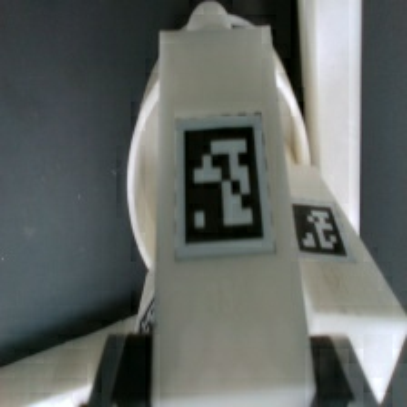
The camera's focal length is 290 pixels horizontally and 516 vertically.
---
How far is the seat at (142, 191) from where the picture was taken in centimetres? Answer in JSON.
{"result_cm": 17.2}
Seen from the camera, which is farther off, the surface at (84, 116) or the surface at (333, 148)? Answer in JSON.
{"result": "surface at (84, 116)"}
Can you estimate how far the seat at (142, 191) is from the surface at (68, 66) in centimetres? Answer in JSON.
{"result_cm": 5.9}
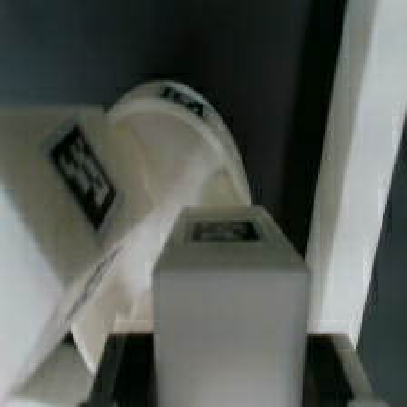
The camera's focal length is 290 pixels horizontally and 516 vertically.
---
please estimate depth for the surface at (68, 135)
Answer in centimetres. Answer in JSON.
{"result_cm": 8.7}
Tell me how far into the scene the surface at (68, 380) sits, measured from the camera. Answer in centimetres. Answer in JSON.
{"result_cm": 17.0}
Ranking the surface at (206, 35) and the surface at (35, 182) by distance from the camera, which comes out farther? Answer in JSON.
{"result": "surface at (206, 35)"}
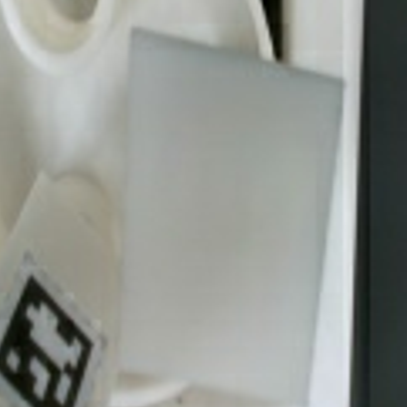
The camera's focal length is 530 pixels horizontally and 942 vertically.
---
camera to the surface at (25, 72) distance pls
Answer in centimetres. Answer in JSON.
{"result_cm": 17.7}
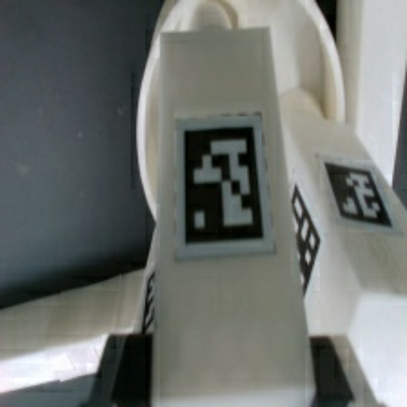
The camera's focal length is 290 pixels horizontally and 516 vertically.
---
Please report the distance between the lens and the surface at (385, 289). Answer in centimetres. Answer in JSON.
{"result_cm": 8.9}
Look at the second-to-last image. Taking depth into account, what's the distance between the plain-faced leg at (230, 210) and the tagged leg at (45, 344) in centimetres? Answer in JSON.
{"result_cm": 7.2}
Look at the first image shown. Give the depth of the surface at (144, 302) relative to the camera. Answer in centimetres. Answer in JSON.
{"result_cm": 16.8}
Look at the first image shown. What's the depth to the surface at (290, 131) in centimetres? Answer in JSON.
{"result_cm": 16.6}
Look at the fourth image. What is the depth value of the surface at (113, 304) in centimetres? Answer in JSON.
{"result_cm": 20.5}
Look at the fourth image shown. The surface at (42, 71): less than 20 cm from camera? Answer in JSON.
{"result": true}
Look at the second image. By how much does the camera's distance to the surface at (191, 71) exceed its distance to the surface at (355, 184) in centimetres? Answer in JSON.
{"result_cm": 2.4}
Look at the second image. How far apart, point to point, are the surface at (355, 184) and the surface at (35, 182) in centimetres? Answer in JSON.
{"result_cm": 11.9}
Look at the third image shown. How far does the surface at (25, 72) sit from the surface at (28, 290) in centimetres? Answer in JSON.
{"result_cm": 4.9}
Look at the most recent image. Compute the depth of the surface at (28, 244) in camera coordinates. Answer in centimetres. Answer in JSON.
{"result_cm": 20.7}
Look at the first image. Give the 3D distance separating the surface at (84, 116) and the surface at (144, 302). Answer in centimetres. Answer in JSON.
{"result_cm": 7.4}
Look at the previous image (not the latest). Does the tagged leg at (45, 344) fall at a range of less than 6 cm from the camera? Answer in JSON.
{"result": false}
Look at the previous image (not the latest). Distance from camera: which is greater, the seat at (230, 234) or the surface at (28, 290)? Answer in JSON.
{"result": "surface at (28, 290)"}
